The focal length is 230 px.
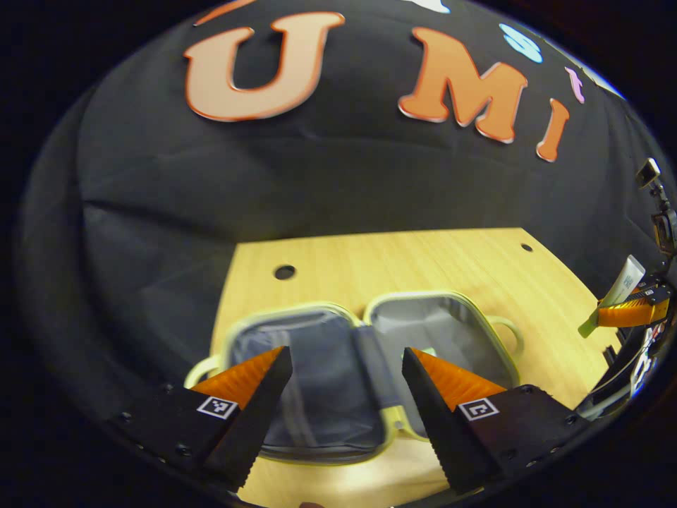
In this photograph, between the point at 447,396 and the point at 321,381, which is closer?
the point at 447,396

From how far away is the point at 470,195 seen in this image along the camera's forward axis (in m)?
0.555

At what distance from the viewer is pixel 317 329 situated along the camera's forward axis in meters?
0.347

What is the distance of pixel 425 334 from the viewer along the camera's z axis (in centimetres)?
34.6

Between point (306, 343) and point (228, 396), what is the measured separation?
0.266m

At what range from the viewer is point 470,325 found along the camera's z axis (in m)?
0.317

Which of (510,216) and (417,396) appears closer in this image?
(417,396)

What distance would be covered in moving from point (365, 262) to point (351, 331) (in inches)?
10.59

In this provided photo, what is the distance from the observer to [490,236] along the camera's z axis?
586 millimetres

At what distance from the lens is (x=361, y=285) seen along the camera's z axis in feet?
1.641

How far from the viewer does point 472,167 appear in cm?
48.4

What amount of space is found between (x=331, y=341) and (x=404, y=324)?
137 millimetres

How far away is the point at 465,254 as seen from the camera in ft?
1.775

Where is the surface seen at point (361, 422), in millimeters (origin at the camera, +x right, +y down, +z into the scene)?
(26, 247, 214)

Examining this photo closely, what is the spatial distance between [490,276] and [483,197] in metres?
0.275

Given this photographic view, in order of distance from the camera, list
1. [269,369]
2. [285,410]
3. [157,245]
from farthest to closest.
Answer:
[157,245] > [285,410] > [269,369]

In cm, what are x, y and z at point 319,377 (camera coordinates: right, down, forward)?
(-3.0, 20.0, 27.9)

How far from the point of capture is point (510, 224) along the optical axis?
608mm

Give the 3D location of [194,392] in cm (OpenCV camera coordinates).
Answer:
(-6.7, 7.0, 6.8)

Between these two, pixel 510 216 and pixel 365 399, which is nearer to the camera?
pixel 365 399

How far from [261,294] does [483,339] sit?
44.8cm

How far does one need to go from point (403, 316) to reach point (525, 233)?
0.593 m

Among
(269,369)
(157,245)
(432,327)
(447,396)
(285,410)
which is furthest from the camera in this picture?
(157,245)
